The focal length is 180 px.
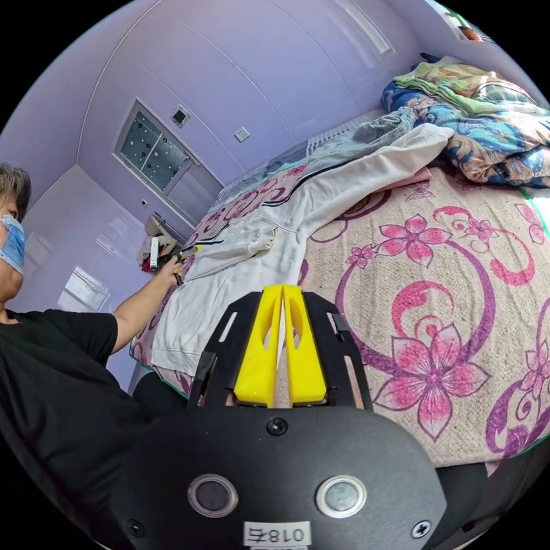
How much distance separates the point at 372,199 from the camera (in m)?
0.401

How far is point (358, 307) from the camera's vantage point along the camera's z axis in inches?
10.31

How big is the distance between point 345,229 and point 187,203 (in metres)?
2.334

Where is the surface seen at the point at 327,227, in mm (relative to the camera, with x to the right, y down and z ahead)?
(128, -116, 425)

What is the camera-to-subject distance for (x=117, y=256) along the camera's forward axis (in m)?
2.177

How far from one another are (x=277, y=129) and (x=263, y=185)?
0.737 m

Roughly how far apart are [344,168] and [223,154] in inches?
62.74

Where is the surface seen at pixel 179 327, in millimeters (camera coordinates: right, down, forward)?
(-313, 167, 532)

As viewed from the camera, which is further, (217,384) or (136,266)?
(136,266)

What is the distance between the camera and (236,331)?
82mm

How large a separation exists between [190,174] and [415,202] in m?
2.159

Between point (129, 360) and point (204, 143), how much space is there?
2891 millimetres

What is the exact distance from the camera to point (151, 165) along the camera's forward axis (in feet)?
5.636

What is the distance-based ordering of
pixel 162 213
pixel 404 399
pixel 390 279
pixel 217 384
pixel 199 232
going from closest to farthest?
pixel 217 384
pixel 404 399
pixel 390 279
pixel 199 232
pixel 162 213

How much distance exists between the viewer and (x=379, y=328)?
21.8 centimetres

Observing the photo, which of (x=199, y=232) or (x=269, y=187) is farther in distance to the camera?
(x=199, y=232)

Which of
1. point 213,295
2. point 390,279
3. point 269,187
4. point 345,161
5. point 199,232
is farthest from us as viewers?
point 199,232

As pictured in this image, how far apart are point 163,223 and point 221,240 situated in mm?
2212

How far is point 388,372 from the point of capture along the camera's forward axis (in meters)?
0.176

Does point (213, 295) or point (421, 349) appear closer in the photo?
point (421, 349)

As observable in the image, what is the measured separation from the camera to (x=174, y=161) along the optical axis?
1654mm

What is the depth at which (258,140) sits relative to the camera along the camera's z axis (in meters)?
1.342

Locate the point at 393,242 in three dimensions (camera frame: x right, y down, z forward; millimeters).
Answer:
(216, -62, 289)
